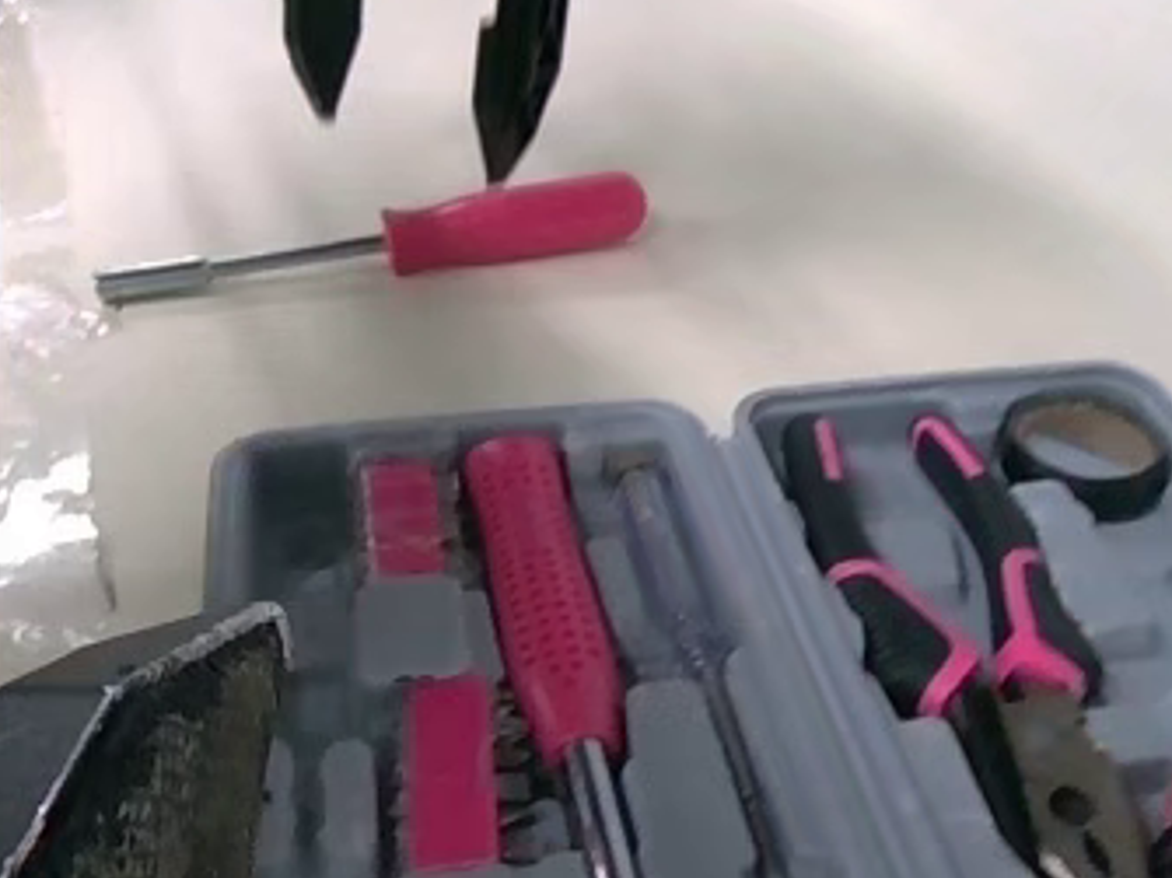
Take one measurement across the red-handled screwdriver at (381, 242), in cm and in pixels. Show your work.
True span ~ 17.7 cm
Edges: (96, 286), (646, 203)
Apparent span = sqrt((646 - 96)**2 + (286 - 203)**2) = 556 px
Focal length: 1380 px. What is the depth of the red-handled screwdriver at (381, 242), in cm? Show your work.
Distance = focal length * true span / apparent span = 1380 * 17.7 / 556 = 43.9 cm
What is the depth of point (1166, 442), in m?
0.35
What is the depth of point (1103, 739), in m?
0.27
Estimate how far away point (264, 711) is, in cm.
9.7
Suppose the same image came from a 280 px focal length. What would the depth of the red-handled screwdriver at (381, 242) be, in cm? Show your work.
Distance = focal length * true span / apparent span = 280 * 17.7 / 556 = 8.9 cm
